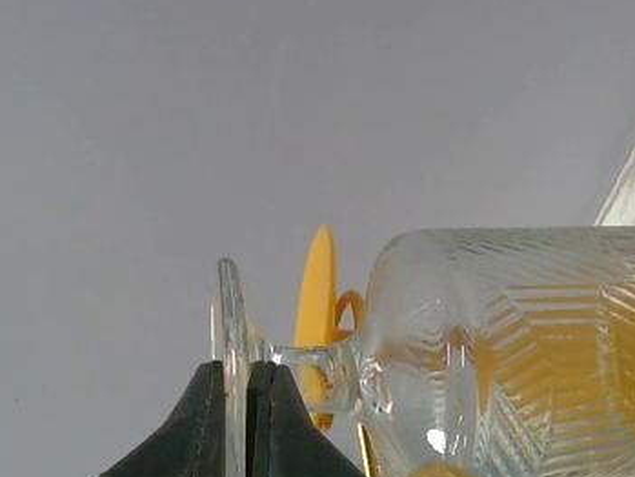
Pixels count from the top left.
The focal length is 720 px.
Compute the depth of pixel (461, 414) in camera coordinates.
About 15.0 centimeters.
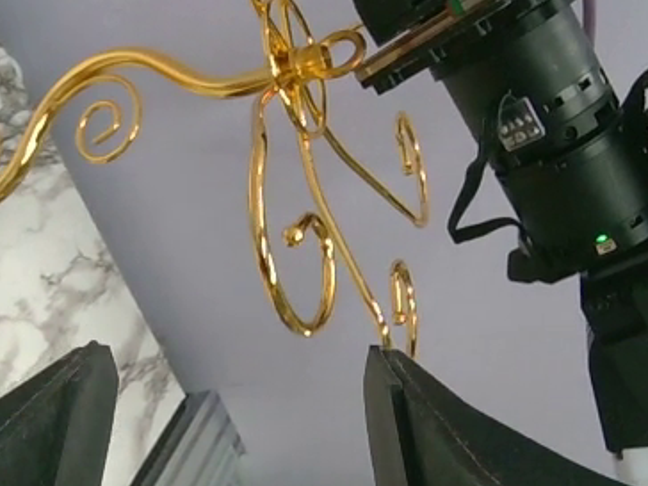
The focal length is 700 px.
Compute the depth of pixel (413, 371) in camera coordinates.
About 12.6 centimeters.
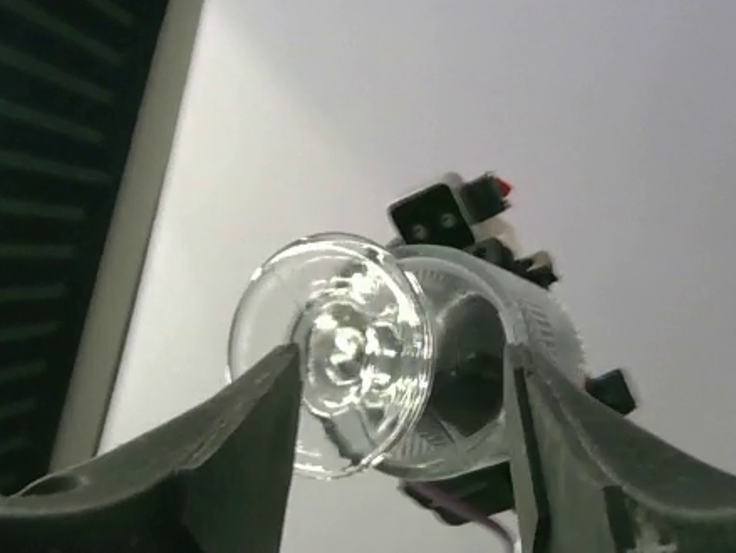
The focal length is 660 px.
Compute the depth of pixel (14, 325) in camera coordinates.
About 239.0 centimeters.
